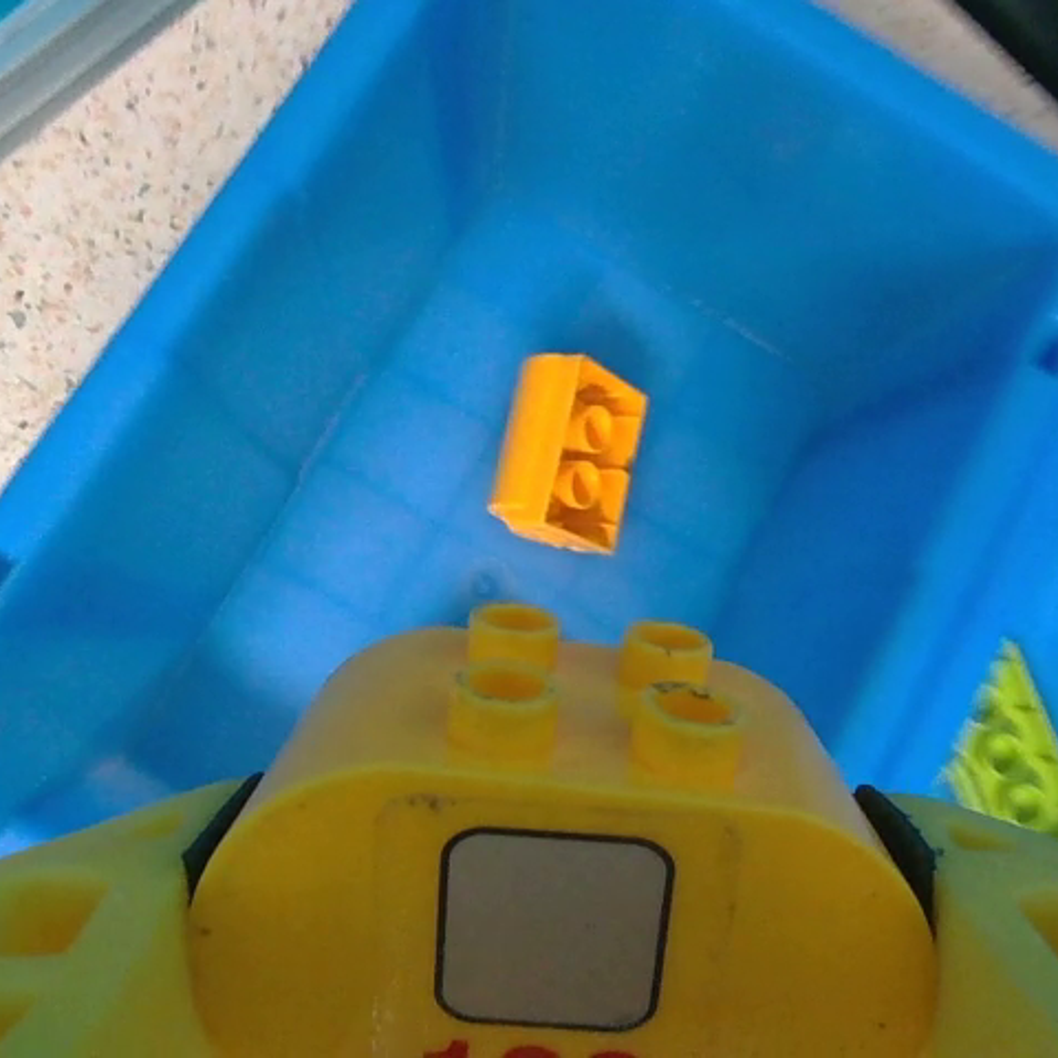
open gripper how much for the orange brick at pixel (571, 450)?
3.7cm
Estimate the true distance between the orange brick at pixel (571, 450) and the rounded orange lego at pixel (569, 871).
17.7cm
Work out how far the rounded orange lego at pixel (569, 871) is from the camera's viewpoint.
6.6cm
